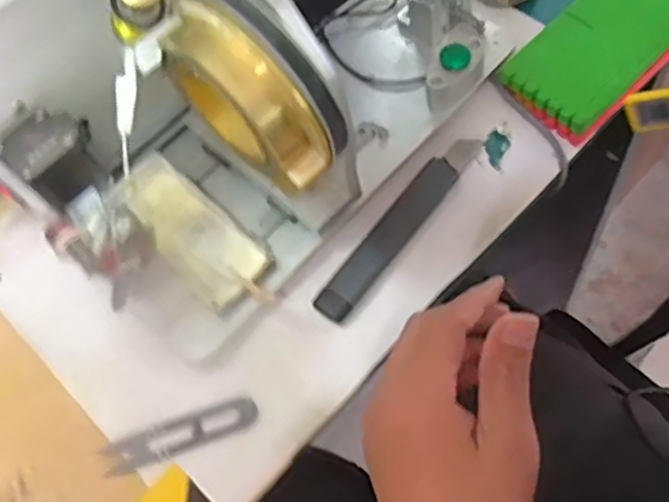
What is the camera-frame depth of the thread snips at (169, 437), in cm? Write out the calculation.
Edges: (105, 462), (257, 407)
True size across the line of sight ≈ 10.2 cm
Apparent size = sqrt((257 - 105)^2 + (462 - 407)^2) = 162 px
Focal length ≈ 680 px
Distance from the camera = focal length * true size / apparent size = 680 * 10.2 / 162 = 42.8 cm
